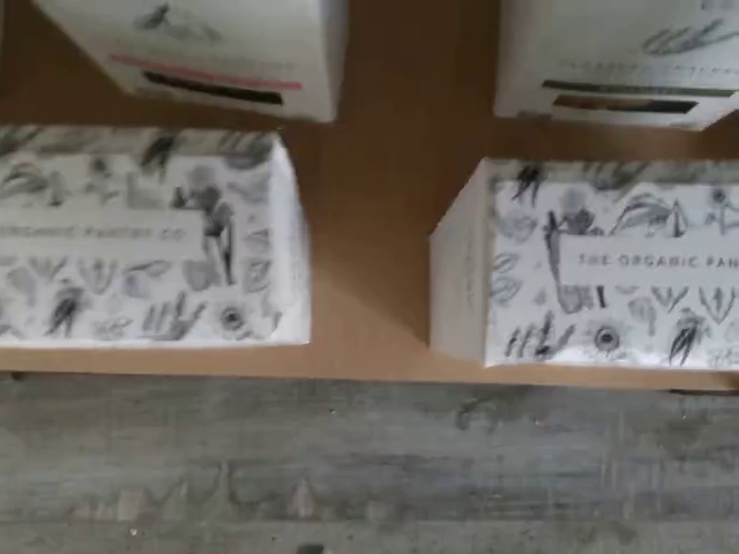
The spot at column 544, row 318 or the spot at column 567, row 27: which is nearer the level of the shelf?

The spot at column 567, row 27

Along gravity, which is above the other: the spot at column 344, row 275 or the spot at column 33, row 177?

The spot at column 33, row 177

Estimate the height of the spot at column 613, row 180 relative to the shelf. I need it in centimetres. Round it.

About 19 cm

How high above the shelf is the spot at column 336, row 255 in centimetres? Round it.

About 0 cm

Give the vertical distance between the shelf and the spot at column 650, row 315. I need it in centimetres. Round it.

About 19 cm

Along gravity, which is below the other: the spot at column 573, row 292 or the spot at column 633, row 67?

The spot at column 633, row 67

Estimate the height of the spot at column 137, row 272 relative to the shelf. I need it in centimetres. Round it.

About 18 cm

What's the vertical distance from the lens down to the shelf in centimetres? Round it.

About 39 cm

